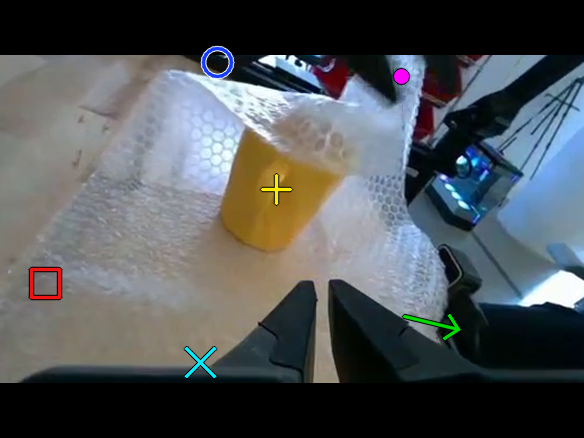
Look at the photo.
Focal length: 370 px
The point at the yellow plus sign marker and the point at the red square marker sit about 15.3 cm from each other.
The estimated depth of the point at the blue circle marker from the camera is 62.5 cm.
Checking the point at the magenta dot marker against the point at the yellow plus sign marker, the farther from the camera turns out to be the point at the yellow plus sign marker.
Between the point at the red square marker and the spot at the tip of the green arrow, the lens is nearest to the point at the red square marker.
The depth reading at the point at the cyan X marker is 20.0 cm.
